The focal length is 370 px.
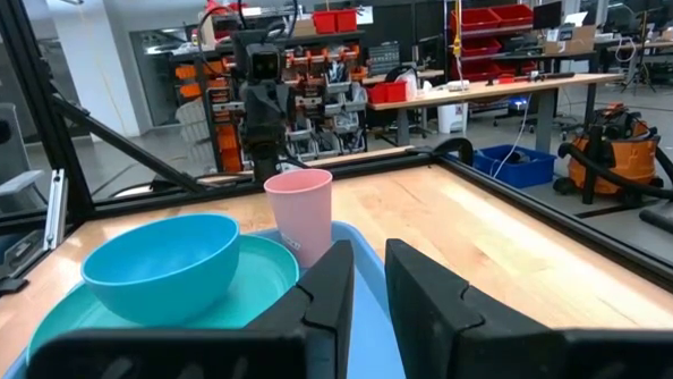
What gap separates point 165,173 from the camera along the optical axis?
71.2 cm

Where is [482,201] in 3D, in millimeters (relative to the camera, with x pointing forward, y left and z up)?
(594, -235, -19)

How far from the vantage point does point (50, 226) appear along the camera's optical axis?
59.0cm

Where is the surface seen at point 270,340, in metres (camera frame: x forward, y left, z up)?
(0.034, 0.006, -0.014)

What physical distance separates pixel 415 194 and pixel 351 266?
57.9cm

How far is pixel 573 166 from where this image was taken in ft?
8.044

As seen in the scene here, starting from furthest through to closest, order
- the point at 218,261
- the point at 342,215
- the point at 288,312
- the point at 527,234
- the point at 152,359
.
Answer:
the point at 342,215 → the point at 527,234 → the point at 218,261 → the point at 288,312 → the point at 152,359

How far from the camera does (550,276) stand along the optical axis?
1.305ft

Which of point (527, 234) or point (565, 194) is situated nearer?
point (527, 234)

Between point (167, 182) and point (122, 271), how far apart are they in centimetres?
39.9

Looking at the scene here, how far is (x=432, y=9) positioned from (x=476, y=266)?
3996mm

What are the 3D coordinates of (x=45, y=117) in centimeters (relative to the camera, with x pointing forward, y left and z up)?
(60.8, 49.3, 12.2)

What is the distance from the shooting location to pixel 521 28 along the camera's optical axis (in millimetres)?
3555

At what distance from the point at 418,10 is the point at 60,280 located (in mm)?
4026

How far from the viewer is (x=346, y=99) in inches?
92.87

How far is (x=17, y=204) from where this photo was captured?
1248mm

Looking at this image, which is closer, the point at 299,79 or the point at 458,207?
the point at 458,207

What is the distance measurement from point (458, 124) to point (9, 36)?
351.2cm

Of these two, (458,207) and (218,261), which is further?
(458,207)

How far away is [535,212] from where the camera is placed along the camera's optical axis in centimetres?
53.5

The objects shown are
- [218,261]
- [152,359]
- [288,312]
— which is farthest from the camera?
[218,261]

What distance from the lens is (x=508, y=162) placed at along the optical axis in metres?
2.808

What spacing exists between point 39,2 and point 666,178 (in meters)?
6.297
